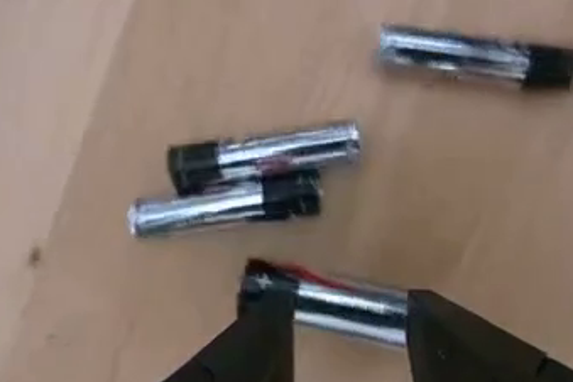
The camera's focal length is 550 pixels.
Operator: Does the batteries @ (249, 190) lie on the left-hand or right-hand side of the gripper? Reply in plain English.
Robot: To bring the tool in line with the batteries @ (249, 190), nudge it left.
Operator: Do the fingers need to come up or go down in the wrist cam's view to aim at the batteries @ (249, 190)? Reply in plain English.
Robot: To point straight at the batteries @ (249, 190), the robot's hand shifts in its camera picture up.
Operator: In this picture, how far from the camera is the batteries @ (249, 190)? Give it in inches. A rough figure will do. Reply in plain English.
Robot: The camera sees the batteries @ (249, 190) at a depth of 5 inches.
